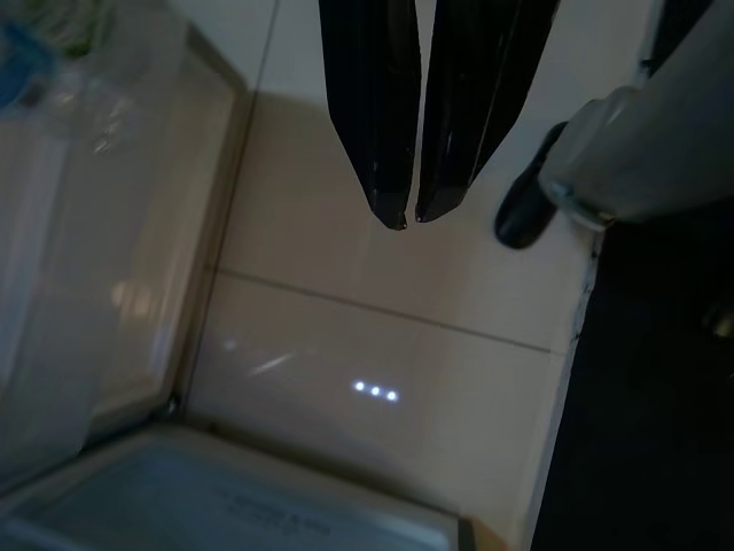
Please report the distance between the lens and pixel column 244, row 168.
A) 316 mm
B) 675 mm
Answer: B)
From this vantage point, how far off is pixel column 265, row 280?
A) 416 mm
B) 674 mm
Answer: B)
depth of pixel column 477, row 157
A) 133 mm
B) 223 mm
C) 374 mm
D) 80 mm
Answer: D)
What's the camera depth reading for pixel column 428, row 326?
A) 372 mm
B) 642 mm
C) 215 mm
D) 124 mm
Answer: B)
